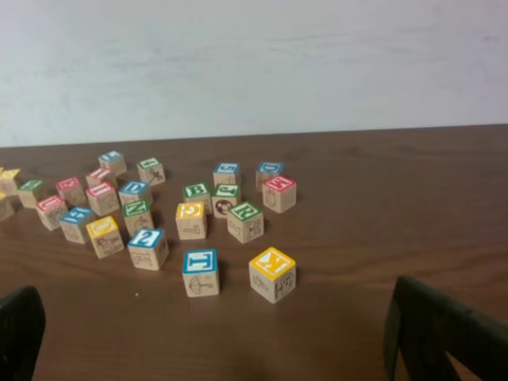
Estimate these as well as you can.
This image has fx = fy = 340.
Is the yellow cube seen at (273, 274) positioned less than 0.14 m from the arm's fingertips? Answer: nope
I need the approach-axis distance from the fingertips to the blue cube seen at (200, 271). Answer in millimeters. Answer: 170 mm
